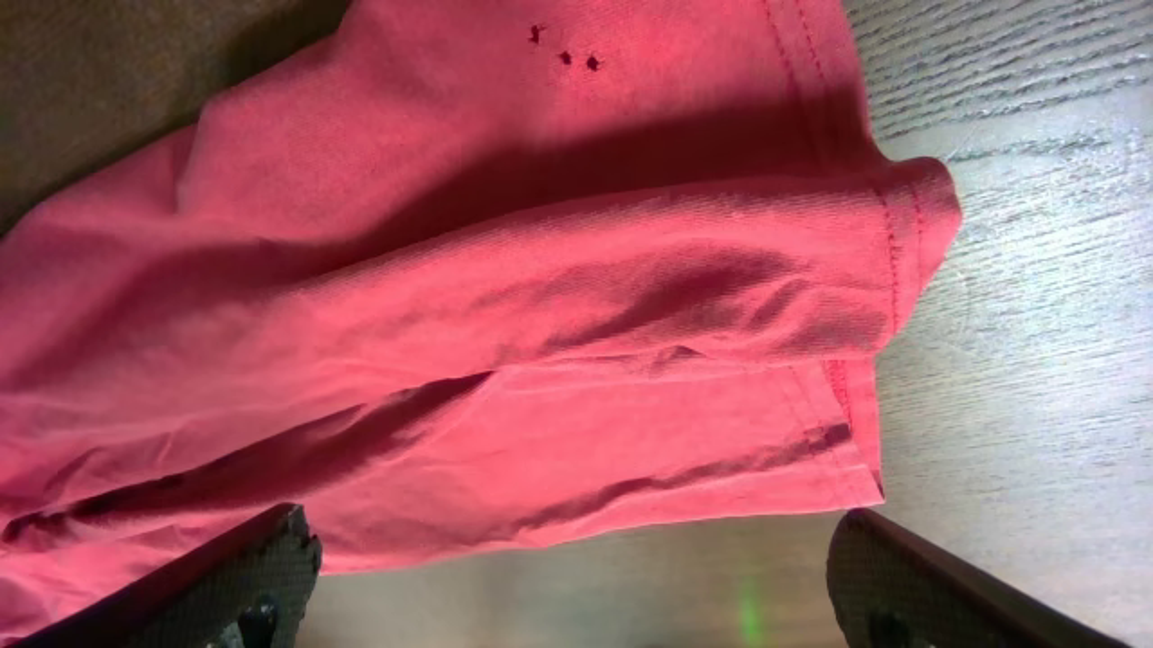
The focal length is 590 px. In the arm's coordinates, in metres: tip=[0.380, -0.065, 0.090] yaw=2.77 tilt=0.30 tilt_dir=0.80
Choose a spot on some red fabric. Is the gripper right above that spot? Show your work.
Red fabric: pixel (481, 299)
Spot straight below the gripper: (607, 268)
Error right in the image ≈ -0.035 m
Error up in the image ≈ -0.013 m
Image right, in the arm's axes = (cos(yaw), sin(yaw)) = (cos(2.77), sin(2.77)) = (-0.932, 0.363)
Image up, in the arm's axes = (-sin(yaw), cos(yaw)) = (-0.363, -0.932)
Move = error right × image right + error up × image up = -0.035 × (-0.932, 0.363) + (-0.013) × (-0.363, -0.932) = (0.037, -0.001) m
Goal = tip + move = (0.380, -0.065) + (0.037, -0.001) = (0.417, -0.066) m
Length of the move = √(0.037² + (-0.001)²) = 0.037 m
Lined up (within 0.02 m)? 0.037 ≥ 0.02, so no
